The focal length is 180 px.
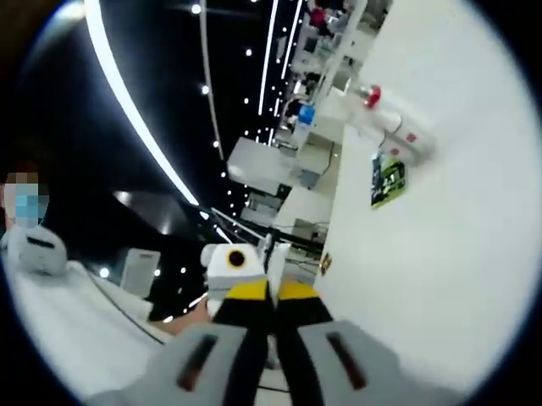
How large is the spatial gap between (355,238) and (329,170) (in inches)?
133.06

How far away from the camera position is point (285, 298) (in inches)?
3.19

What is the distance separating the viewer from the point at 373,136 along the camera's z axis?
236 mm

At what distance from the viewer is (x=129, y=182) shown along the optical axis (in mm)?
1850

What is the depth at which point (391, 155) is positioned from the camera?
0.798 ft

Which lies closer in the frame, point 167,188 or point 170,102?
point 170,102

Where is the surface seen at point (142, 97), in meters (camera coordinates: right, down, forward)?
(-1.661, -1.320, 1.525)

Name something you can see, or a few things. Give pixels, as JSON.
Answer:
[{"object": "table", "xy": [440, 279]}]

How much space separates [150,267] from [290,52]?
6423 mm

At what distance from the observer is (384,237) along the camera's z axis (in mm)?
267

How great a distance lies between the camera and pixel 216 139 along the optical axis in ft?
12.45

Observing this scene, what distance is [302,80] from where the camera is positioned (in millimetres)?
4442

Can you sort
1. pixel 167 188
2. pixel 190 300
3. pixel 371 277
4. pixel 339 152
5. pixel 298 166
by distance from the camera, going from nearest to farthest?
pixel 371 277
pixel 167 188
pixel 339 152
pixel 298 166
pixel 190 300

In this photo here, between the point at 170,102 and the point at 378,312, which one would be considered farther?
the point at 170,102

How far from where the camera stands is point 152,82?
153.4 centimetres

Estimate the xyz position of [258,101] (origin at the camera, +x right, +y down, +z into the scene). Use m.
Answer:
(-0.420, -3.090, 4.884)

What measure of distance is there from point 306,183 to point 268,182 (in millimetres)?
1101

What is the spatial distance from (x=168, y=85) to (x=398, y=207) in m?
2.86
